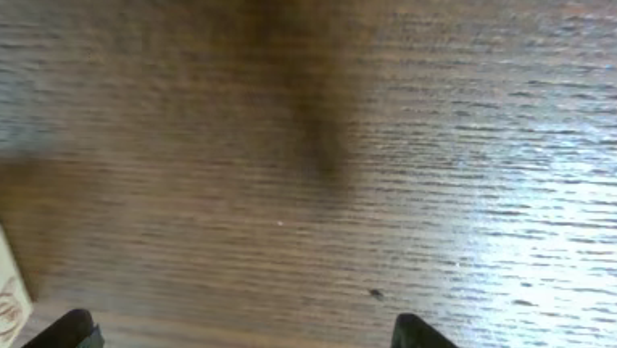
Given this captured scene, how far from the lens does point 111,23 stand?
0.092 m

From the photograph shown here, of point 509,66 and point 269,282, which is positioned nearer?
point 509,66

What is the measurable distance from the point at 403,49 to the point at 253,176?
3.9 centimetres

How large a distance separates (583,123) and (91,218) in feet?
0.338

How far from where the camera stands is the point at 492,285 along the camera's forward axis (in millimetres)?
122

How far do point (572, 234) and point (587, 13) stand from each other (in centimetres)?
4.6

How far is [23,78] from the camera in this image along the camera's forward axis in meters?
0.099

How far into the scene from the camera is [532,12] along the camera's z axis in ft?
0.292

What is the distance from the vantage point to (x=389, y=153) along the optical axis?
105 mm

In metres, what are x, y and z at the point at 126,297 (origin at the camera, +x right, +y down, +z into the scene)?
(-0.047, 0.032, 0.131)

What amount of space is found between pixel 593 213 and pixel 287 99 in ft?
0.210

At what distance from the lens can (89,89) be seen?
0.100 metres

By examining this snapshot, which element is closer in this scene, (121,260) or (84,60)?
(84,60)

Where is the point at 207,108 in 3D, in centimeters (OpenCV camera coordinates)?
(-2.0, -1.3, 10.1)

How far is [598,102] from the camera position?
0.097 m

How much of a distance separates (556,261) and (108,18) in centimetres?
10.3

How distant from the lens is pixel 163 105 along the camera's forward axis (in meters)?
0.101

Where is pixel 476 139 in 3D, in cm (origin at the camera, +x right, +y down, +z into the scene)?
(3.1, -0.7, 10.2)

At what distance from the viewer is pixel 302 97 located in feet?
0.324

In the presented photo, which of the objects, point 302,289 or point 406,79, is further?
point 302,289
